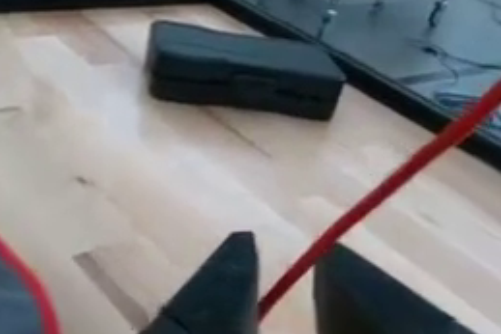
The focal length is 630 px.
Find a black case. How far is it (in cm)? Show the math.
Position in the image: (211, 66)
Opposite edges: (148, 58), (341, 88)
Size in pixels = sqrt((341 - 148)**2 + (88 - 58)**2) = 195 px
Real size ~ 15.9 cm
Depth = focal length * real size / size in pixels = 630 * 15.9 / 195 = 51.4 cm
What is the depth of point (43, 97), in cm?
45.7
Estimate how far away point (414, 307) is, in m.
0.078
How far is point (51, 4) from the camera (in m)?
0.610
